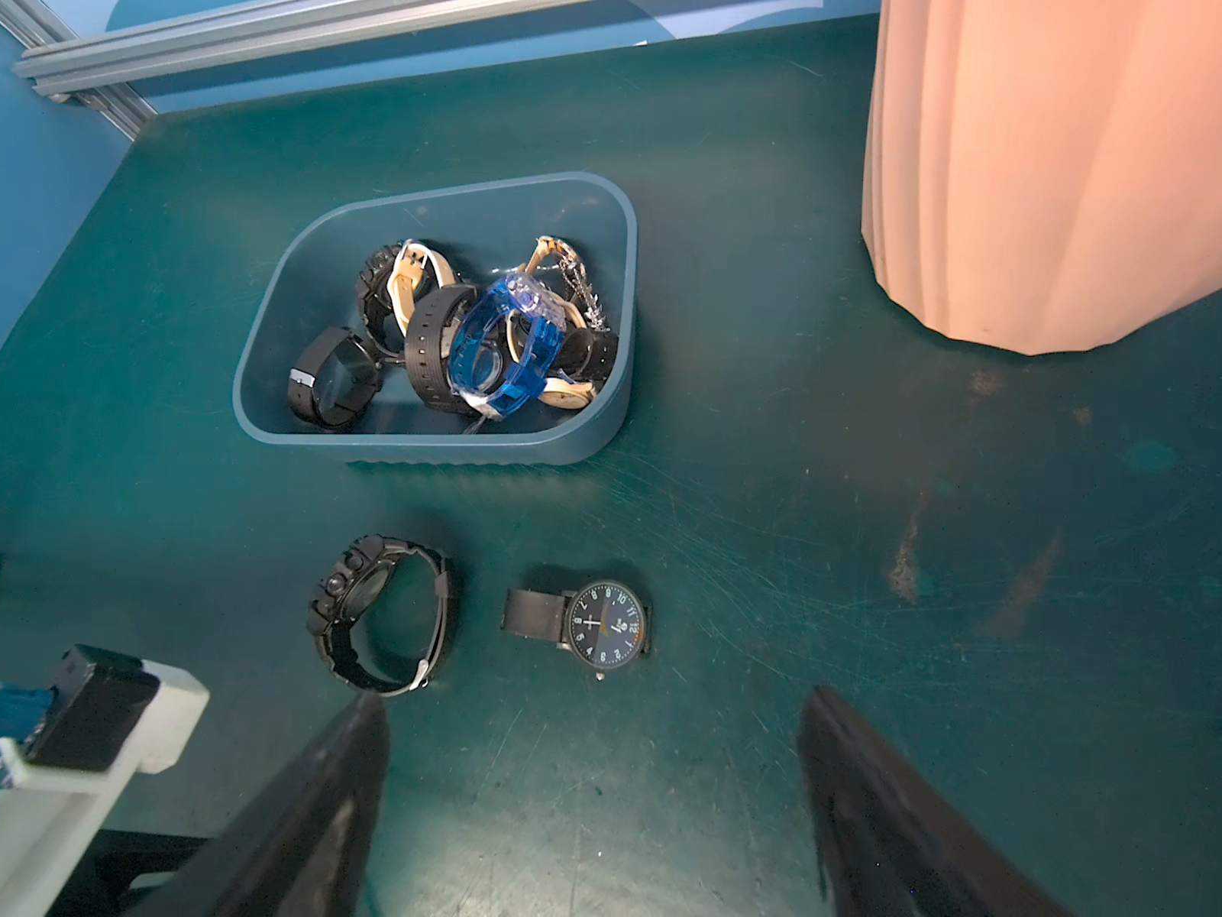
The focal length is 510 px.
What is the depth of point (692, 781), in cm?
23.6
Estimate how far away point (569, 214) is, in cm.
32.0
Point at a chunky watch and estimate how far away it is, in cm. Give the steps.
Pixel: (359, 578)
Opposite edges: (320, 585), (448, 644)
Span in the image = √((448 − 320)² + (644 − 585)²) = 141 px
Actual span ≈ 7.2 cm
Distance = focal length × actual span ÷ span in the image = 510 × 7.2 ÷ 141 = 26.0 cm
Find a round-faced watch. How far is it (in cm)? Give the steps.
Pixel: (593, 622)
Opposite edges: (525, 637), (650, 624)
Span in the image = √((650 − 525)² + (637 − 624)²) = 126 px
Actual span ≈ 6.3 cm
Distance = focal length × actual span ÷ span in the image = 510 × 6.3 ÷ 126 = 25.5 cm
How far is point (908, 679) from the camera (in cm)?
23.1
